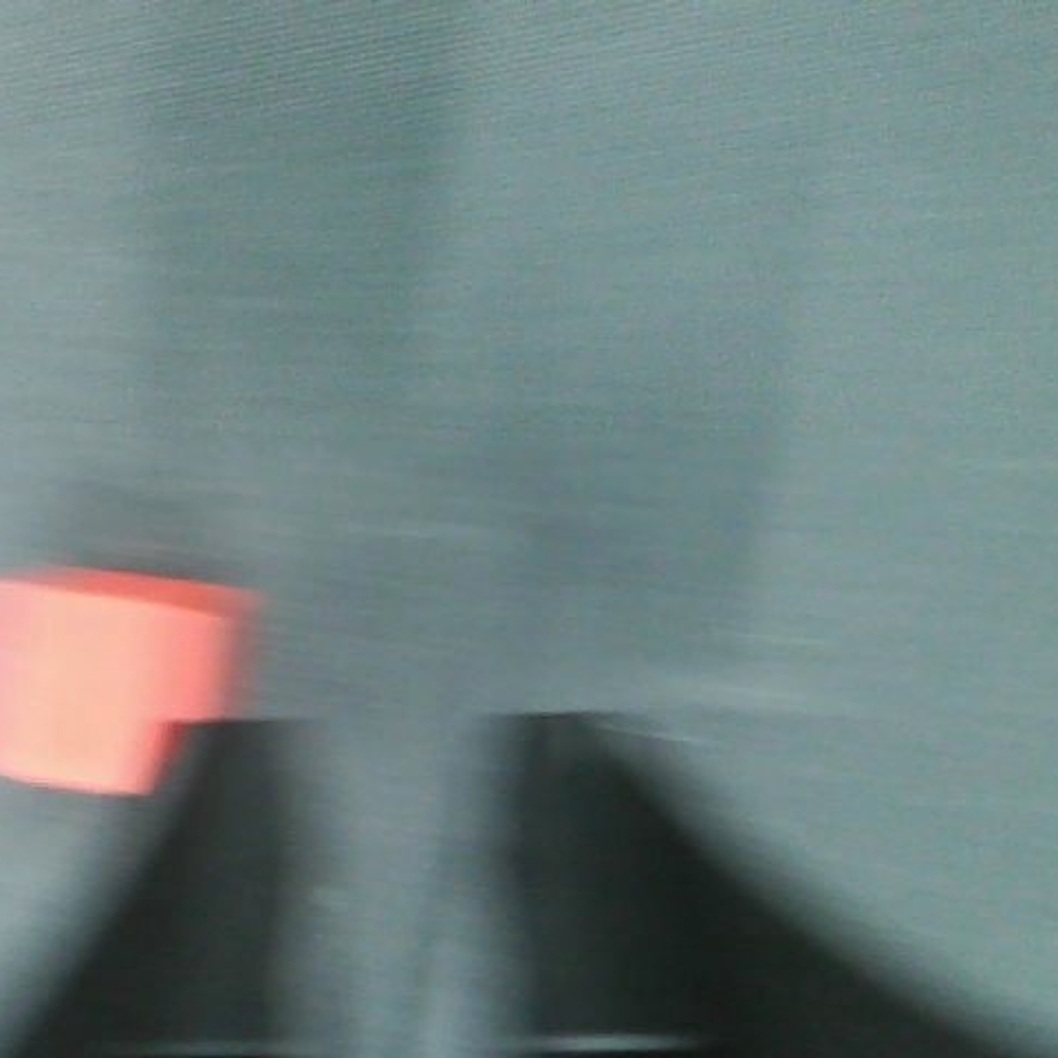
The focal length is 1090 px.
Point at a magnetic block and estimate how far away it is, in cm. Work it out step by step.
Pixel: (82, 666)
Endpoints: (81, 787), (113, 571)
Span in the image = sqrt((113 - 81)^2 + (787 - 571)^2) = 218 px
Actual span: about 4.1 cm
Distance from the camera = focal length * actual span / span in the image = 1090 * 4.1 / 218 = 20.5 cm
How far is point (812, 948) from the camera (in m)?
0.077
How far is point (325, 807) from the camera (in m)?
0.223
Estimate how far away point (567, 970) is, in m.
0.095
